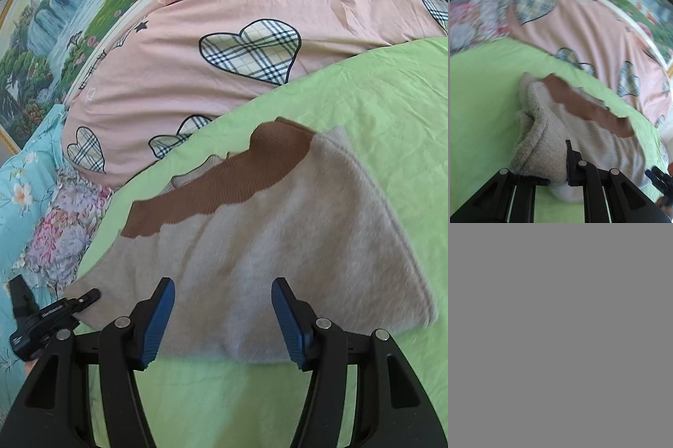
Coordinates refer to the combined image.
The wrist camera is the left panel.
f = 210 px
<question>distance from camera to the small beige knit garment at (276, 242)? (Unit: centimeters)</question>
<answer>About 18.9 cm</answer>
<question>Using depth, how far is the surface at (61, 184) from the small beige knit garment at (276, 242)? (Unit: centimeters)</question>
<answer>About 83.8 cm</answer>
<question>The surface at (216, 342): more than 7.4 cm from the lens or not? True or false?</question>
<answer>True</answer>
